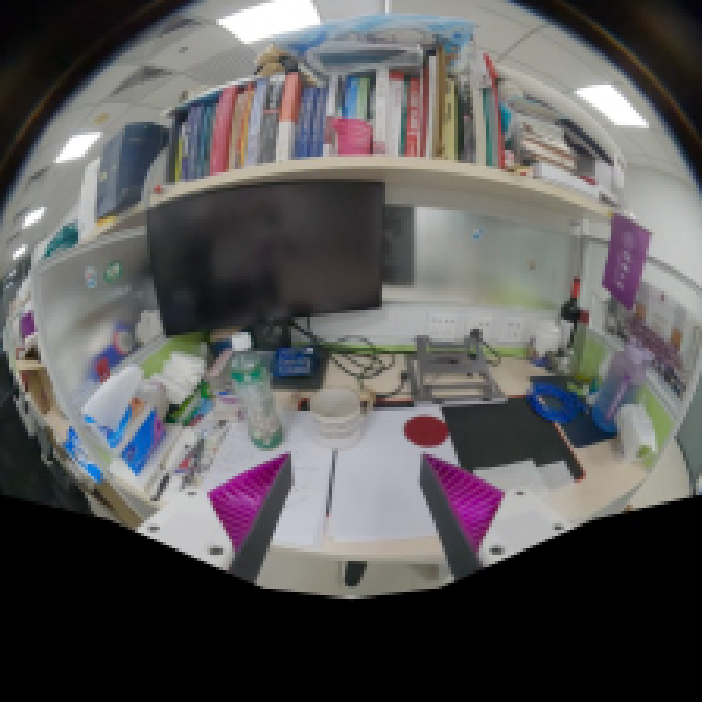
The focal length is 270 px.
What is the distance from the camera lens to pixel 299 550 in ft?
0.965

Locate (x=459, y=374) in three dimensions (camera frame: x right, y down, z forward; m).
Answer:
(0.276, 0.062, 0.666)

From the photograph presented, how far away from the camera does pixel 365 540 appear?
30.4 centimetres

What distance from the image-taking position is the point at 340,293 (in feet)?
2.240

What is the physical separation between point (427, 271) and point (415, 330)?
0.180m

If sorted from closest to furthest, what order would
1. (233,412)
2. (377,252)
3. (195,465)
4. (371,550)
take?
(371,550) < (195,465) < (233,412) < (377,252)

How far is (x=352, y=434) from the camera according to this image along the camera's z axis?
1.490 feet

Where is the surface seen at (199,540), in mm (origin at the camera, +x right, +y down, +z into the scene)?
(-50, 62, 62)

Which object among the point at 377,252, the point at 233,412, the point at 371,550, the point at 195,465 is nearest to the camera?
the point at 371,550

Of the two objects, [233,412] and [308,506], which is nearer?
[308,506]

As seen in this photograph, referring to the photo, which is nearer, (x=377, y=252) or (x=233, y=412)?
(x=233, y=412)

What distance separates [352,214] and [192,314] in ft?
1.513

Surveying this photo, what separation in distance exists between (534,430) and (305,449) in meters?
0.458

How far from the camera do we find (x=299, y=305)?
671mm

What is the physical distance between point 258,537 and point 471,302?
83.6 centimetres

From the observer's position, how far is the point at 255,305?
0.638m

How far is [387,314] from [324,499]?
0.548 m

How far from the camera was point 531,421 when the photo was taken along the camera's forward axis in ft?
1.584

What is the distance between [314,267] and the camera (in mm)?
642

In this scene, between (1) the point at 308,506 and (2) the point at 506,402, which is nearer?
(1) the point at 308,506

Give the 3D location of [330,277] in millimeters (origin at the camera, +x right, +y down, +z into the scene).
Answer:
(-52, -179, 660)

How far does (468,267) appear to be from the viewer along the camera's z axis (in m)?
0.741

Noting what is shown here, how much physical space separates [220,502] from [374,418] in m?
0.464
